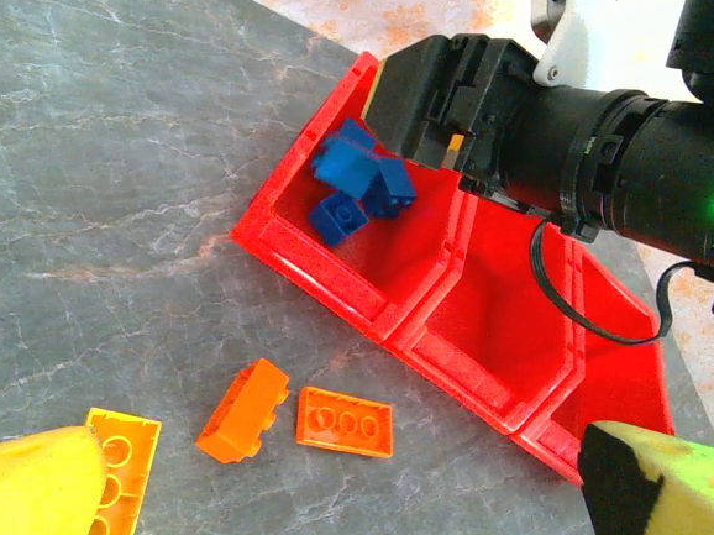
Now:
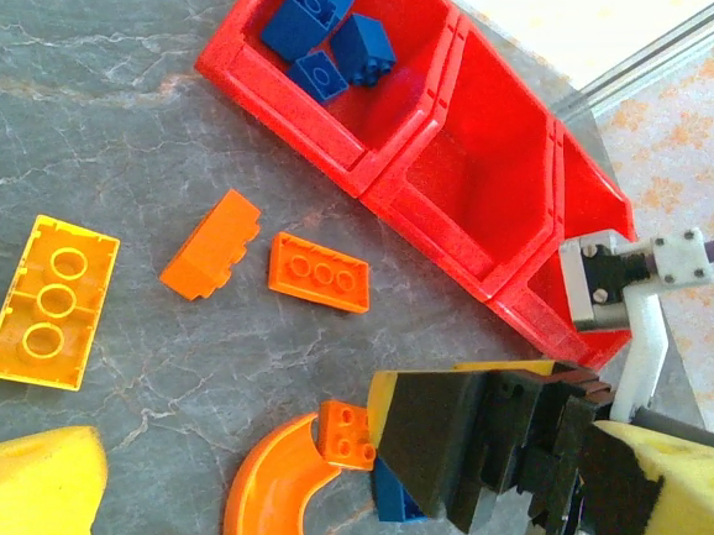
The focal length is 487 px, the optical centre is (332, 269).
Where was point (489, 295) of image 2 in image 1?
[512, 429]
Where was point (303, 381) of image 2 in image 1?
[328, 534]
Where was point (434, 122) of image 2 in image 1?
[451, 274]
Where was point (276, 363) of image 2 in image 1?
[302, 519]
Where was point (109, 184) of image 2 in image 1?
[152, 355]
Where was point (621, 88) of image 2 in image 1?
hidden
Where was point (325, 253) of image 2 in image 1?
[350, 401]
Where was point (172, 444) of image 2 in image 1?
out of view
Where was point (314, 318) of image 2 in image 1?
[339, 465]
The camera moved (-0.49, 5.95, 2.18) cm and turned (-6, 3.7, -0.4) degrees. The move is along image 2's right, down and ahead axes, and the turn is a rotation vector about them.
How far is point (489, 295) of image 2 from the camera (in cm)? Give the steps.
In image 1: (512, 429)
Lens distortion: small
Corrected for the turn = (512, 429) rotated by (6, -3.7, 0.4) degrees = (472, 373)
Shift in y = 373 − 295 = 78 px
Pixels from centre = 373 − 269 = 104 px
Depth = (focal length × move down − pixels from centre × move ahead) / shift = (487 × 5.95 − 104 × 2.18) / 78 = (2897.65 − 226.72) / 78 = 2670.93 / 78 = 34.2 cm
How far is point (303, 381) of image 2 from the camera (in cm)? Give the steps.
In image 1: (328, 534)
Lens distortion: small
Corrected for the turn = (328, 534) rotated by (6, -3.7, 0.4) degrees = (296, 472)
Shift in y = 472 − 381 = 91 px
Pixels from centre = 472 − 269 = 203 px
Depth = (focal length × move down − pixels from centre × move ahead) / shift = (487 × 5.95 − 203 × 2.18) / 91 = (2897.65 − 442.54) / 91 = 2455.11 / 91 = 27.0 cm
